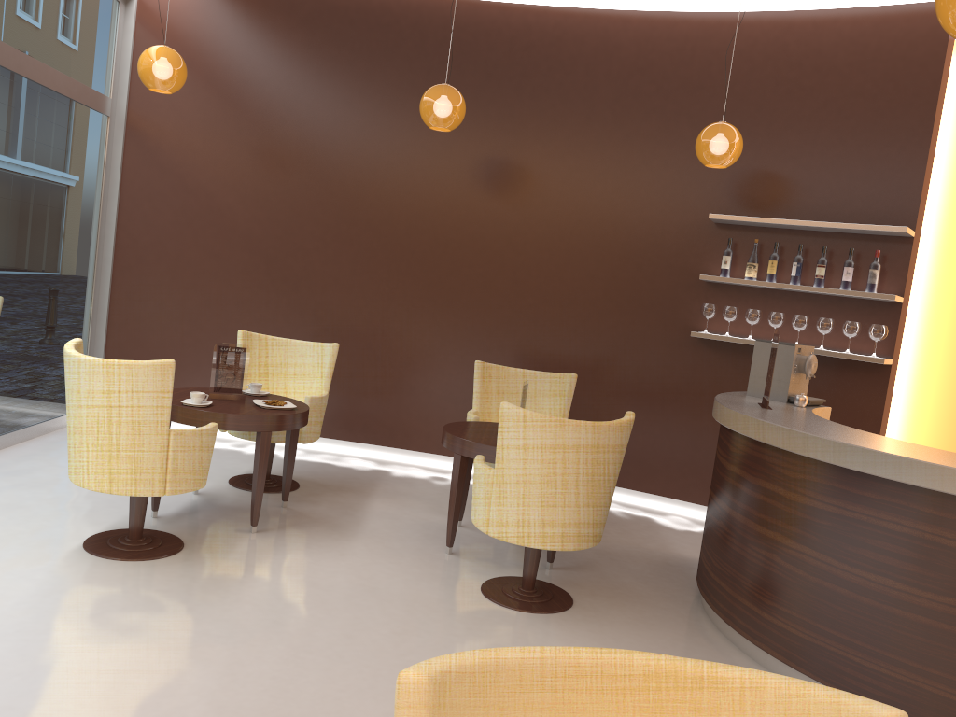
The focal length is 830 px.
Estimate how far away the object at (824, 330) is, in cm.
577.9
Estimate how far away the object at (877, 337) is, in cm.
558.3
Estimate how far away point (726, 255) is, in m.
6.061
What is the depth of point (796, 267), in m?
5.837
